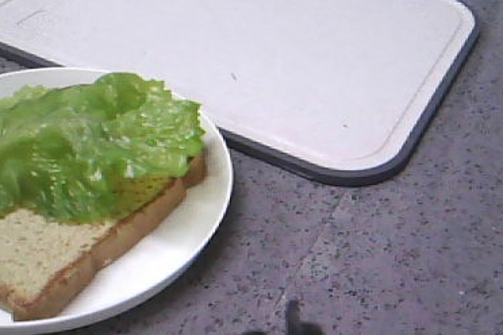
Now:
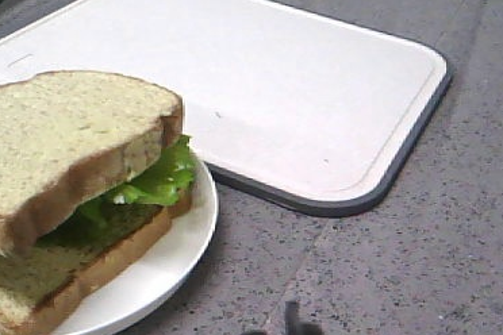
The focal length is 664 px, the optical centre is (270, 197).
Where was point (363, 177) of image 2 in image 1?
[383, 144]
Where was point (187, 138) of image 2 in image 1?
[198, 105]
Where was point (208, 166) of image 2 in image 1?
[223, 133]
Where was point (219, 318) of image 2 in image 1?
[234, 293]
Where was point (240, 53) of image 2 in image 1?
[256, 7]
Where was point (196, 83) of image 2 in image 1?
[212, 41]
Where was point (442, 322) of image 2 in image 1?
[463, 298]
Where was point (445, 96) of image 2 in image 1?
[472, 53]
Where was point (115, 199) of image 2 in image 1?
[125, 173]
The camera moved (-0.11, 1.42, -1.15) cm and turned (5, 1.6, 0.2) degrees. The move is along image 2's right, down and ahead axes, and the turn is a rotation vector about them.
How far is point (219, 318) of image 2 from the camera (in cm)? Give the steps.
Same point in image 1: (234, 293)
Lens distortion: small
Corrected for the turn = (234, 293) rotated by (-5, -1.6, -0.2) degrees = (215, 353)
Shift in y = 353 - 318 = 35 px
Pixels from centre = 353 - 197 = 156 px
Depth = (focal length * move down - pixels from centre * move ahead) / shift = (664 * 1.42 - 156 * (-1.15)) / 35 = (942.88 - (-179.4)) / 35 = 1122.28 / 35 = 32.1 cm
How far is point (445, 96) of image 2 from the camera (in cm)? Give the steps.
Same point in image 1: (472, 53)
Lens distortion: small
Corrected for the turn = (472, 53) rotated by (-5, -1.6, -0.2) degrees = (449, 113)
Shift in y = 113 - 96 = 17 px
Pixels from centre = 113 - 197 = -84 px
Depth = (focal length * move down - pixels from centre * move ahead) / shift = (664 * 1.42 - (-84) * (-1.15)) / 17 = (942.88 - 96.6) / 17 = 846.28 / 17 = 49.8 cm
